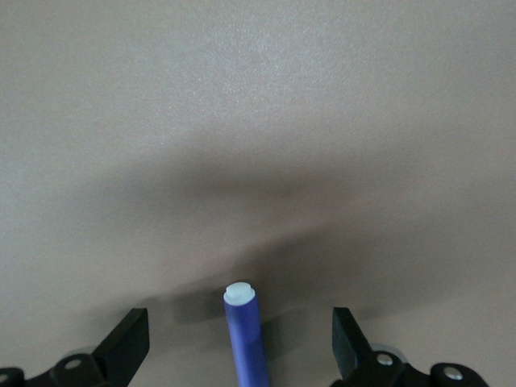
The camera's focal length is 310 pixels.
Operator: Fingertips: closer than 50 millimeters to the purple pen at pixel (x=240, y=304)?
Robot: Yes
